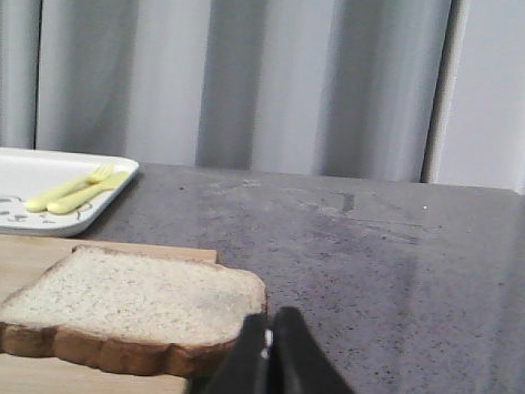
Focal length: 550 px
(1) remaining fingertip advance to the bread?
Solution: The bread is 0.16 m ahead.
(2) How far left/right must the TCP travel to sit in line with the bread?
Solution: 0.09 m left, more or less.
